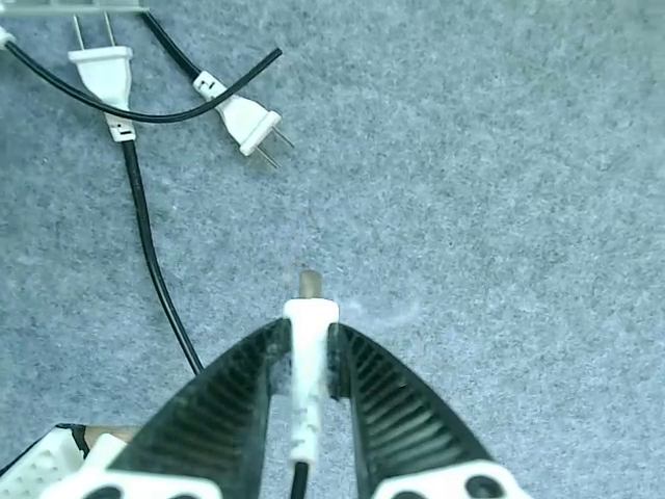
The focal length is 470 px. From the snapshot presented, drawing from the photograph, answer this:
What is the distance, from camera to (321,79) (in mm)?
224

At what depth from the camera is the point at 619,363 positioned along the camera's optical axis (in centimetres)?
29.0

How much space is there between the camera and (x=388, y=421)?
3.64 inches

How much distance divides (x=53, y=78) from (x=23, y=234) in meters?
0.07

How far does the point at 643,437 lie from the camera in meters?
0.31

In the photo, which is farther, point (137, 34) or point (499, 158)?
point (499, 158)

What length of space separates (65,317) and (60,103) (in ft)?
0.34

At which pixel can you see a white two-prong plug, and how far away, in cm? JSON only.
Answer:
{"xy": [311, 349], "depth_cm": 12.8}

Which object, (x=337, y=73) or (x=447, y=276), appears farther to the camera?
(x=447, y=276)

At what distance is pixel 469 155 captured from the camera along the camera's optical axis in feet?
0.80

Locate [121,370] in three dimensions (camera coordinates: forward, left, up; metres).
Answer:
(0.249, 0.119, -0.064)

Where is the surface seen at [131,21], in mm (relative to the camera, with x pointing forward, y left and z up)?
(207, 94, 101)

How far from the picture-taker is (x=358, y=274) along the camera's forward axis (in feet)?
0.83

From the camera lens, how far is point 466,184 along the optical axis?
24.7 centimetres

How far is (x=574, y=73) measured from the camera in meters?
0.24

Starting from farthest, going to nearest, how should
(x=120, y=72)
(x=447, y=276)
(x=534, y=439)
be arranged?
(x=534, y=439), (x=447, y=276), (x=120, y=72)

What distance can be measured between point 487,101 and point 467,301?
0.11m

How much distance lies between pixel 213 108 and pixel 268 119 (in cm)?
2.9
